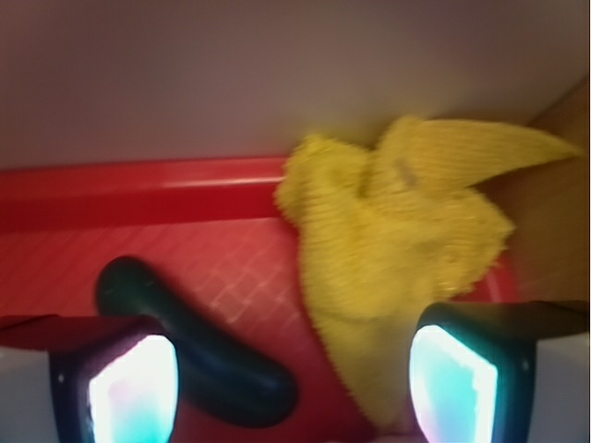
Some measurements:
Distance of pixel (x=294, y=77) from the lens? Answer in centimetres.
Pixel (x=294, y=77) sits about 7.8 cm away.
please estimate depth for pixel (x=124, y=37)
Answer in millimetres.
About 66 mm from the camera.
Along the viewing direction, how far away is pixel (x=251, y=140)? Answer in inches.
It's 4.0 in away.
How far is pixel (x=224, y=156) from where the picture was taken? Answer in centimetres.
Roughly 10.9 cm from the viewpoint.
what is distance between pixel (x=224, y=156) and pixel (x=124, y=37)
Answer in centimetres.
Looks like 4.9 cm.
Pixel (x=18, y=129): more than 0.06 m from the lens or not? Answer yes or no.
Yes.
